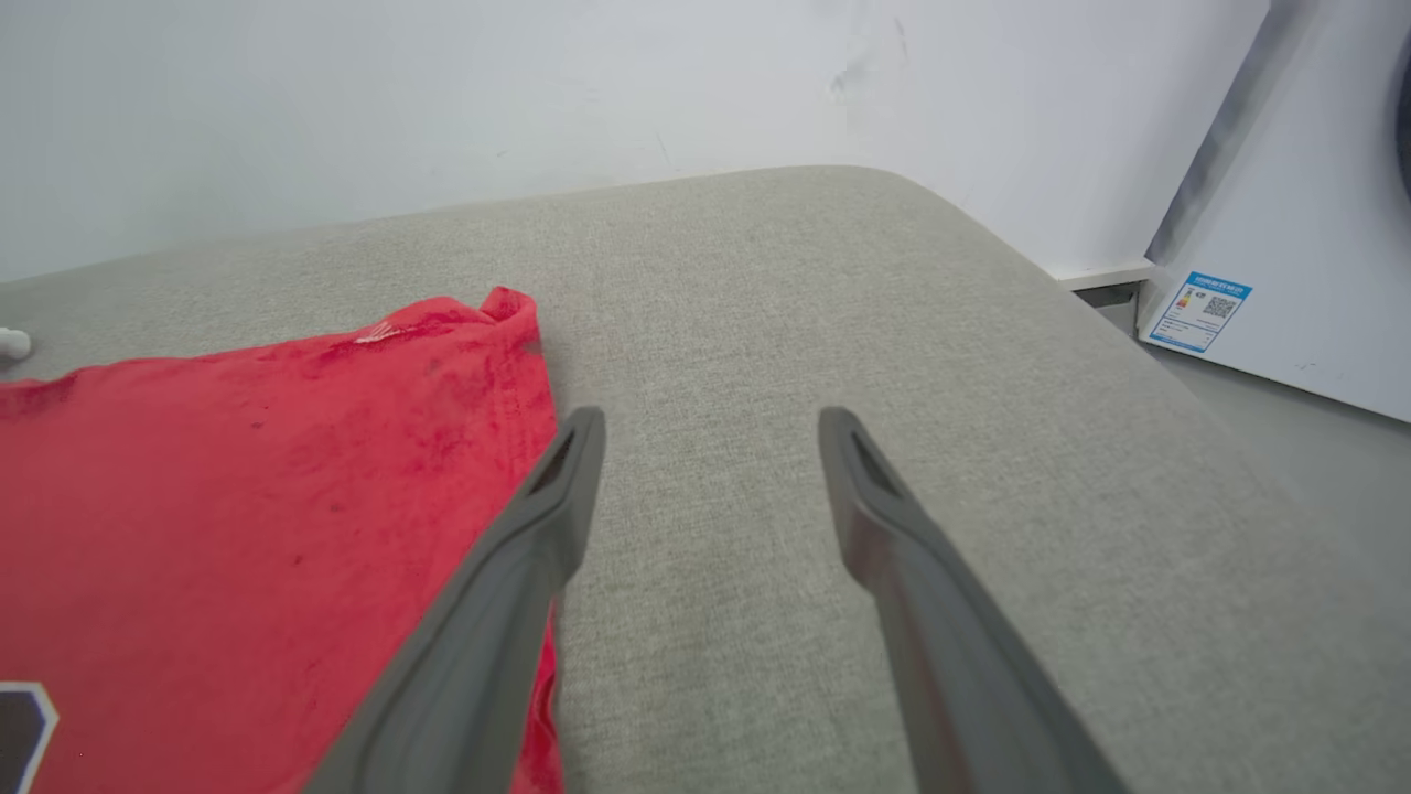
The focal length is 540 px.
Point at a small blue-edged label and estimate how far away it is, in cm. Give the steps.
Pixel: (1202, 308)
Edge pixels: (1173, 349), (1223, 279)
Apparent size = √((1223 − 1173)² + (349 − 279)²) = 86 px
True size ≈ 10.8 cm
Depth = focal length × true size / apparent size = 540 × 10.8 / 86 = 67.8 cm
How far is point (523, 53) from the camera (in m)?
0.478
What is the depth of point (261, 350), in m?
0.239
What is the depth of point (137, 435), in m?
0.204
